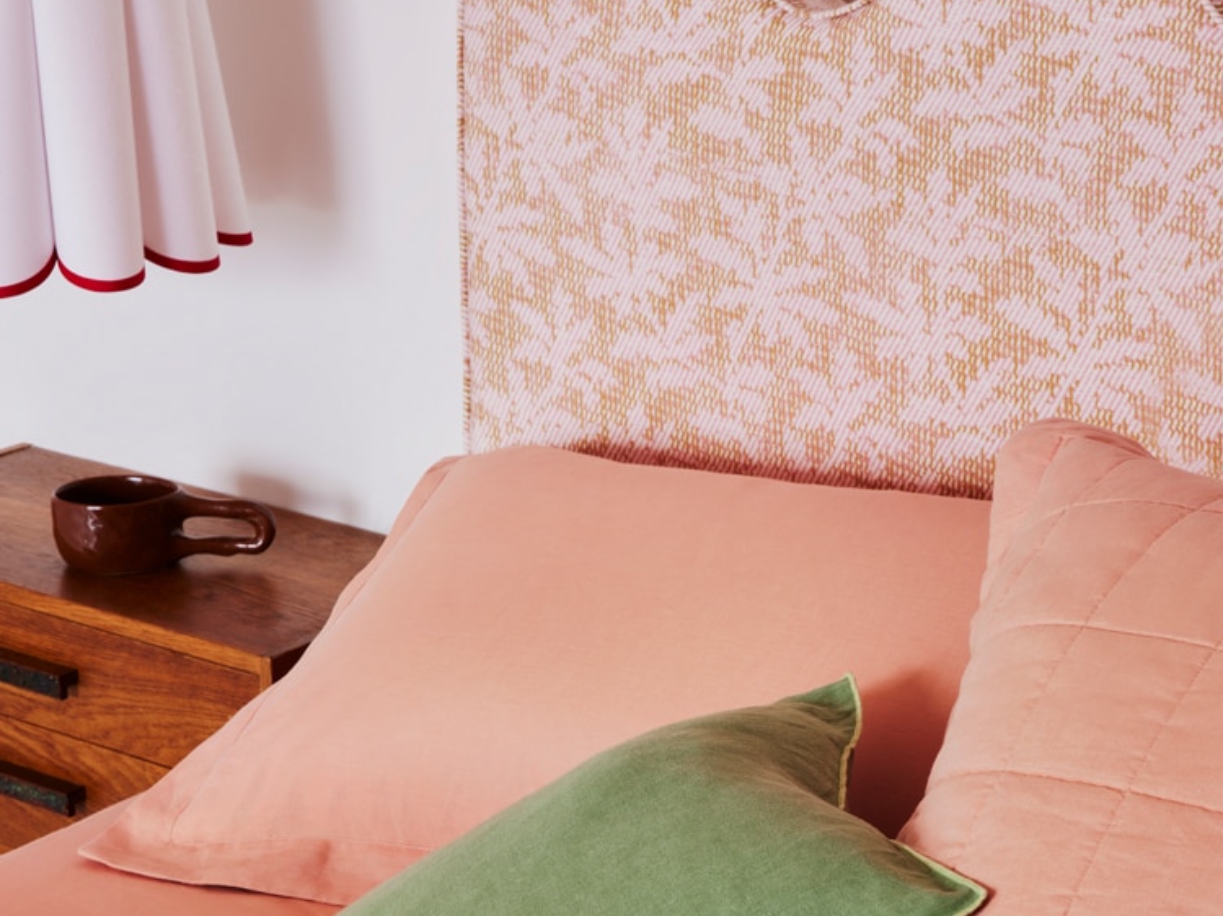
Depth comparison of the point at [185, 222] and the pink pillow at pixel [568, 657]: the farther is the point at [185, 222].
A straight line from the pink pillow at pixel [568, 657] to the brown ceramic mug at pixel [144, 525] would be 0.6 m long.
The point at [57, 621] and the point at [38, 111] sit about 0.4 m from each other.
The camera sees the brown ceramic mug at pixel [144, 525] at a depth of 2.2 m.
